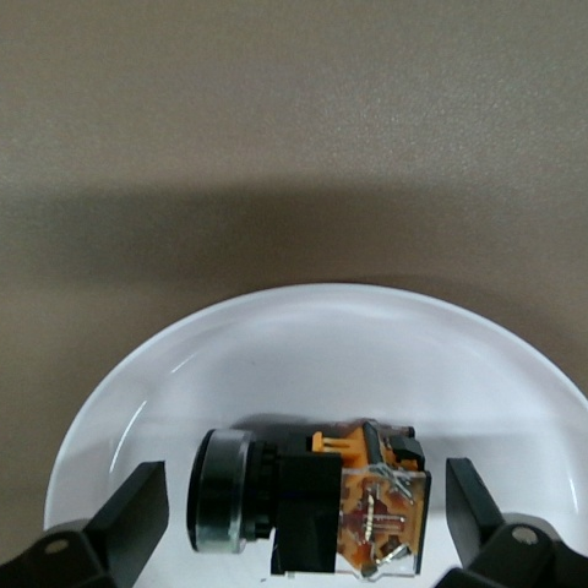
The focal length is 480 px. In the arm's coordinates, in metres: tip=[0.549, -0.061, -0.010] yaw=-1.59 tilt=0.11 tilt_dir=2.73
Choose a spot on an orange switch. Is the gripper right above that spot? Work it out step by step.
Orange switch: at (311, 502)
Spot straight below the gripper: (305, 468)
Gap right in the image ≈ 0.005 m
Gap up in the image ≈ 0.009 m (measured in the arm's xy plane; from this camera angle, the point appears below the landing spot)
Image right, in the arm's axes = (cos(yaw), sin(yaw)) = (cos(-1.59), sin(-1.59)) = (-0.019, -1.000)
Image up, in the arm's axes = (-sin(yaw), cos(yaw)) = (1.000, -0.019)
Move = gap right * image right + gap up * image up = 0.005 * (-0.019, -1.000) + 0.009 * (1.000, -0.019) = (0.009, -0.005) m
New position = tip + move = (0.549, -0.061) + (0.009, -0.005) = (0.558, -0.066) m
Length of the move = sqrt(0.009^2 + (-0.005)^2) = 0.010 m
Lined up (within 0.02 m)? 0.010 < 0.02, so yes
